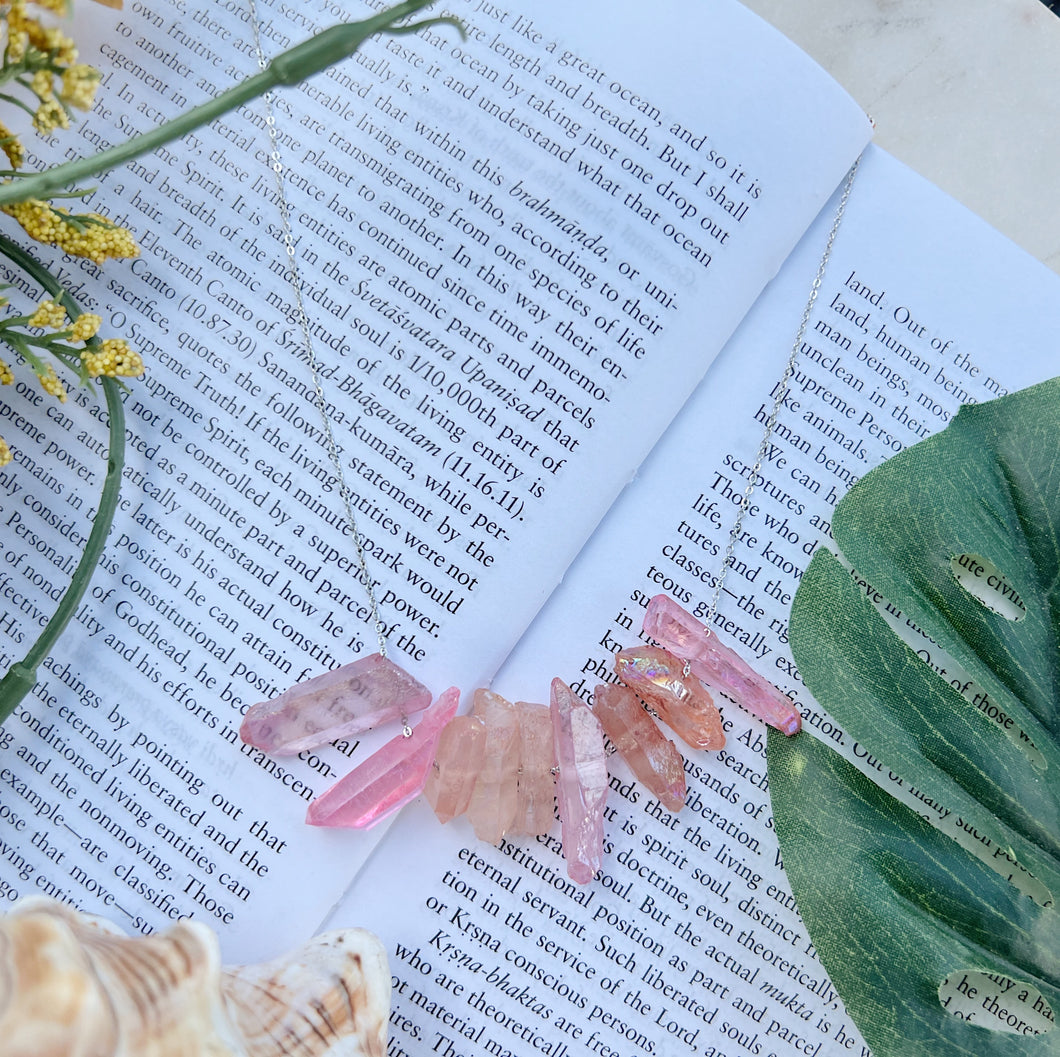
The pointed quartz crystal at (578, 780): more than 10 centimeters from the lens or not? (Y/N) -> Y.
Estimate the distance from the camera to the spot at pixel (712, 168). Tell me briefly. -> About 21.4 centimeters from the camera.
What is the true 3D distance from the pointed quartz crystal at (578, 780) to the spot at pixel (381, 515)? Tell me briefly. -> approx 4.6 centimeters
